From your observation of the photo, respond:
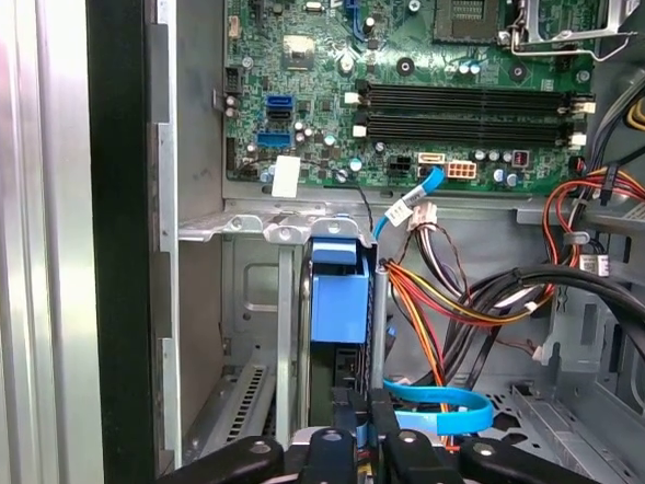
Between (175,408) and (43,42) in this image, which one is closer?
(175,408)

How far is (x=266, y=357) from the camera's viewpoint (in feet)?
1.08

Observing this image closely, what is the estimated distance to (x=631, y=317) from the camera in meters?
0.22

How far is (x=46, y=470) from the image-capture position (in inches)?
14.05

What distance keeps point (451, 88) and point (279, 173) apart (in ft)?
0.44

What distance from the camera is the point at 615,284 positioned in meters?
0.22

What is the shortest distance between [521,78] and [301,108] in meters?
0.15

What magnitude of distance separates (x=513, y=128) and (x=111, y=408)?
0.28 metres

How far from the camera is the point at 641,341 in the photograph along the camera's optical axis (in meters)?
0.21

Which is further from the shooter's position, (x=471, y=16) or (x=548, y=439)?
(x=471, y=16)

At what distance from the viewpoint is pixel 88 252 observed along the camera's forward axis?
329mm

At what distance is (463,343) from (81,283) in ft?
0.92

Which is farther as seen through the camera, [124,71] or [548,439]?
[548,439]

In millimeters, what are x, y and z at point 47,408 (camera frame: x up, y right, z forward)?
(-134, -220, 349)

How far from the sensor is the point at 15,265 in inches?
13.07

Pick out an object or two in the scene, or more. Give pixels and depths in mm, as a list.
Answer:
- disk (341, 301): 166 mm

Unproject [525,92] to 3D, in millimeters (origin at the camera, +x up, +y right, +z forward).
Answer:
(99, 135, 282)

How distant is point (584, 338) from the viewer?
0.27m
